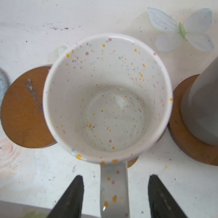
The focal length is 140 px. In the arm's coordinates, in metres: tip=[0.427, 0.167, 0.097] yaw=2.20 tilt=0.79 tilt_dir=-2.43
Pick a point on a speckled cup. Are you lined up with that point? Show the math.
Speckled cup: at (107, 99)
Spot straight below the gripper: (113, 183)
Error right in the image ≈ -0.014 m
Error up in the image ≈ 0.079 m
Image right, in the arm's axes = (cos(yaw), sin(yaw)) = (cos(2.20), sin(2.20)) = (-0.589, 0.808)
Image up, in the arm's axes = (-sin(yaw), cos(yaw)) = (-0.808, -0.589)
Move = error right × image right + error up × image up = -0.014 × (-0.589, 0.808) + 0.079 × (-0.808, -0.589) = (-0.056, -0.058) m
Target = tip + move = (0.427, 0.167) + (-0.056, -0.058) = (0.371, 0.109) m
Distance to move = √((-0.056)² + (-0.058)²) = 0.081 m
Lined up (within 0.02 m)? 0.081 ≥ 0.02, so no
